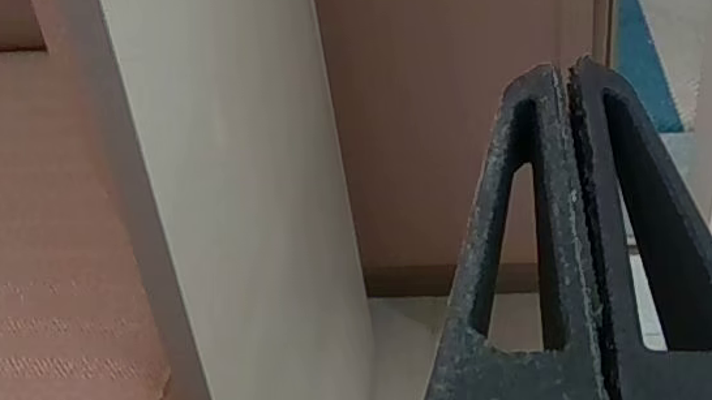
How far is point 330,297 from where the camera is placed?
2.879 feet

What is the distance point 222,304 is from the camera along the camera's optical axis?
564mm

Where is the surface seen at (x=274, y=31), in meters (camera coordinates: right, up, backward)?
(-0.067, 0.146, -0.744)

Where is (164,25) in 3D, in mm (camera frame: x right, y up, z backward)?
(-107, 102, -505)

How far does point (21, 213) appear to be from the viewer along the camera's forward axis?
0.70 meters

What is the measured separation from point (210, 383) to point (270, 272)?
0.15 m

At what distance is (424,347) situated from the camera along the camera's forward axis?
108.5 cm

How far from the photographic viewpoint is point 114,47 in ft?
1.45

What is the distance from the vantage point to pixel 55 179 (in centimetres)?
73.5

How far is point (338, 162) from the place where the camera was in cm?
97.1

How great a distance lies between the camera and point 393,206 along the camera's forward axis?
106.6 centimetres

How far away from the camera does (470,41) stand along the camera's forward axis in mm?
939

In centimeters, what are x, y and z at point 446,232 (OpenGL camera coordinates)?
(11.9, -4.0, -108.9)

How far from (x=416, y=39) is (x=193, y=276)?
19.66 inches

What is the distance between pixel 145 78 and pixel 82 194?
26.2cm

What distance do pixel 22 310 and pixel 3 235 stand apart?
0.10 m
